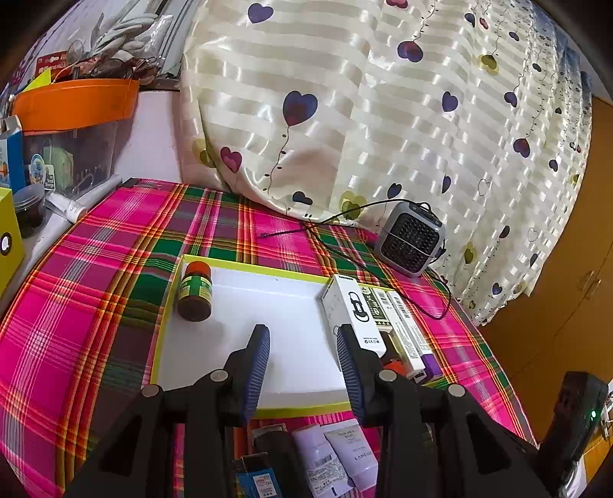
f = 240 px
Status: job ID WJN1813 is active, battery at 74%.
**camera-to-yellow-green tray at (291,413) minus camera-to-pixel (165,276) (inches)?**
About -3.2 in.

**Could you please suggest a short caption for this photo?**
Robot gripper over a plaid-covered table

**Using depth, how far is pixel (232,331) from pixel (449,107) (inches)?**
About 23.3 in.

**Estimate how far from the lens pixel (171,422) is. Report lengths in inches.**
About 2.4 in.

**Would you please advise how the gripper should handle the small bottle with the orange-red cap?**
Grip it gently around its sides and keep it upright while lifting.

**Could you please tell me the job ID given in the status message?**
WJN1813

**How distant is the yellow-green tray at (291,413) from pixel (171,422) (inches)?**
About 4.1 in.

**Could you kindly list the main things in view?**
There is a tray, a small bottle, several boxes and packets, a small dark speaker-like device with a cable, a plaid tablecloth, a patterned curtain, storage containers and a black gripper.

